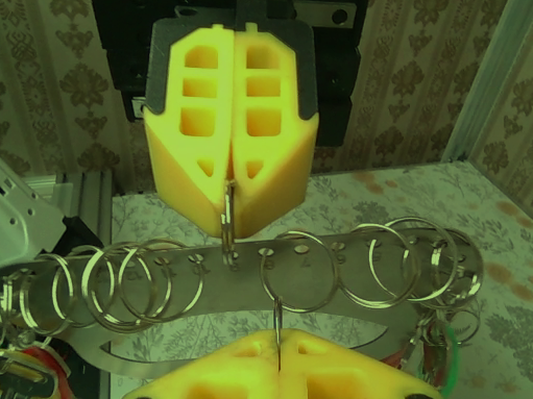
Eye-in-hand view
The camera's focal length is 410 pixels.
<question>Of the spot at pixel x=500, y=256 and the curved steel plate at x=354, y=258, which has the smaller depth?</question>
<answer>The curved steel plate at x=354, y=258.</answer>
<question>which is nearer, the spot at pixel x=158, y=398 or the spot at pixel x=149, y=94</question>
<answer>The spot at pixel x=158, y=398.</answer>
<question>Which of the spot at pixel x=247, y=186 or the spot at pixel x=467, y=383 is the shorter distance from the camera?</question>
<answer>The spot at pixel x=247, y=186.</answer>
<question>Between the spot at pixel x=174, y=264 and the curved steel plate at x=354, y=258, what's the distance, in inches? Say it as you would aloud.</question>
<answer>Two inches.</answer>
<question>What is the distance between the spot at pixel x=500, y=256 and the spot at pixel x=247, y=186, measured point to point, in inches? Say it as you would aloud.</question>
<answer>Twenty-six inches.</answer>
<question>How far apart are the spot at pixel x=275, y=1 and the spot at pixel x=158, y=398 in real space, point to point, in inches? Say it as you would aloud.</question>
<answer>Five inches.</answer>
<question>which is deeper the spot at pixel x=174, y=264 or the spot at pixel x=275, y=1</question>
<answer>The spot at pixel x=275, y=1.</answer>
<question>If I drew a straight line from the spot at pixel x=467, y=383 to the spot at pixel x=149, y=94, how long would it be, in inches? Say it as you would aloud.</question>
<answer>Twenty inches.</answer>
